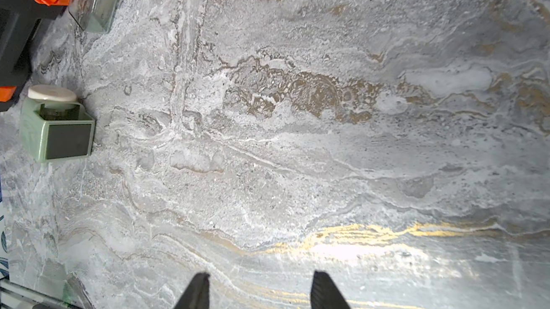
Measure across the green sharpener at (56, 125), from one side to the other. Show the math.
Actual size ≈ 6.7 cm
Edge pixels: (54, 160), (59, 102)
Size in the image = √((59 − 54)² + (160 − 102)²) = 58 px
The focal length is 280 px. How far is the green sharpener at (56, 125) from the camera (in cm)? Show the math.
Distance = focal length × actual size / size in the image = 280 × 6.7 / 58 = 32.3 cm
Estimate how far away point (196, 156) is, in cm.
25.7
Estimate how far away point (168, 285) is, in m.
0.282
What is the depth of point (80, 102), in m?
0.375
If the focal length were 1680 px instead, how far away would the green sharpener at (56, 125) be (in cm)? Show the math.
Distance = focal length × actual size / size in the image = 1680 × 6.7 / 58 = 194.1 cm
